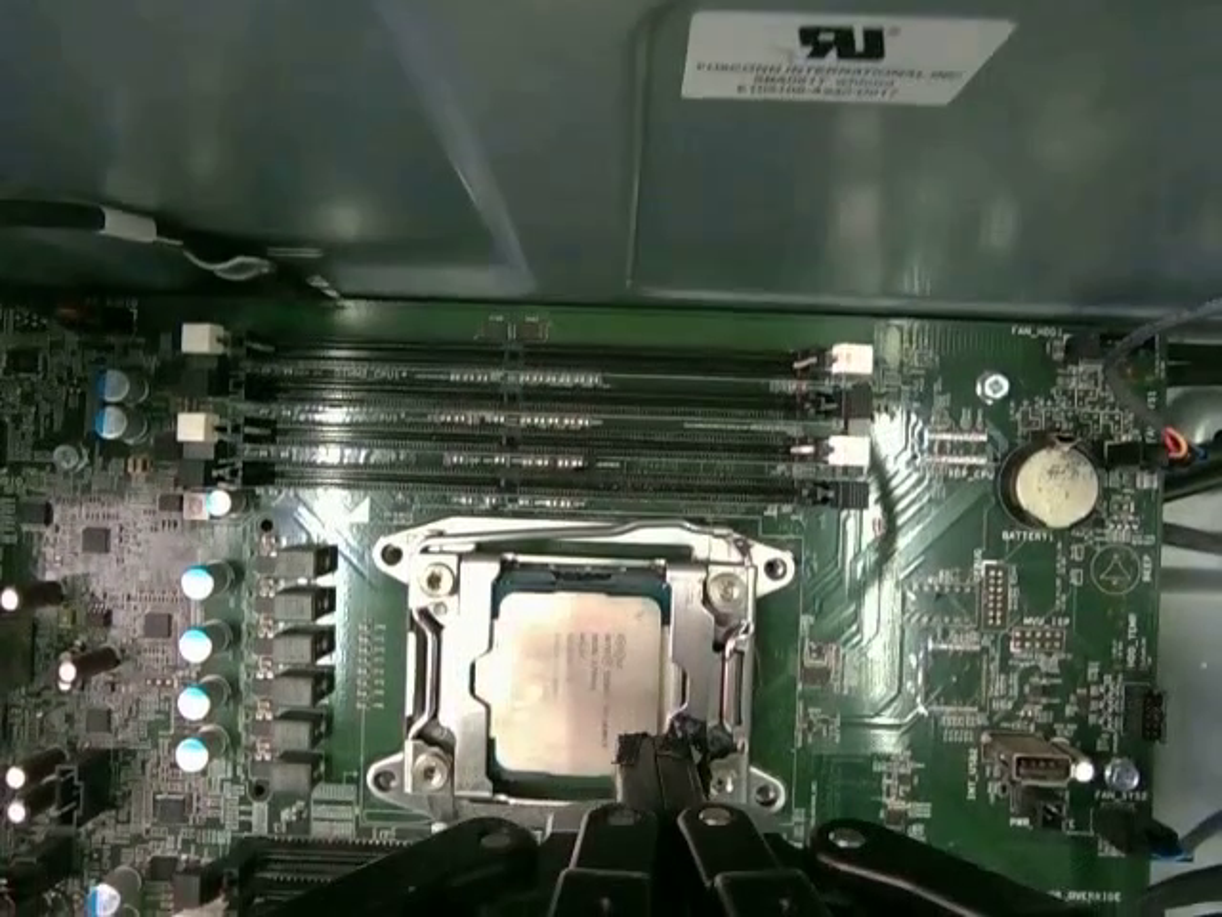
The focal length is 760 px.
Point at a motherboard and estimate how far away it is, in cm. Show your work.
Position in the image: (354, 568)
Edge pixels: (581, 306), (581, 805)
Span in pixels = 805 − 306 = 499 px
Physical span ≈ 12.2 cm
Distance = focal length × physical span ÷ span in pixels = 760 × 12.2 ÷ 499 = 18.6 cm
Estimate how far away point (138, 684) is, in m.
0.190
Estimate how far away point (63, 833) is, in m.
0.190
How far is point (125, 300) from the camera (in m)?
0.190
